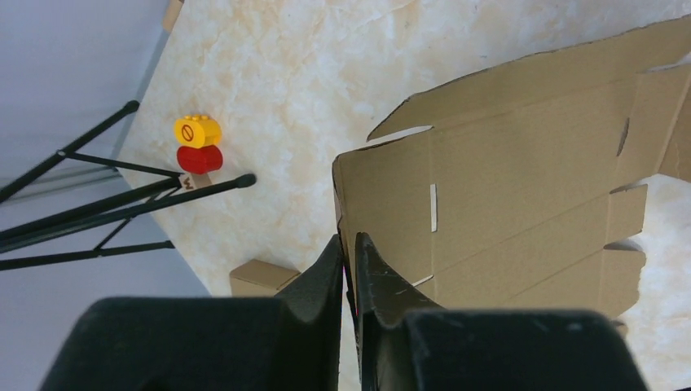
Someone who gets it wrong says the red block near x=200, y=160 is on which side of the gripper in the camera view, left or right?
right
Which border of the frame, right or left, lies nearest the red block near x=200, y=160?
left
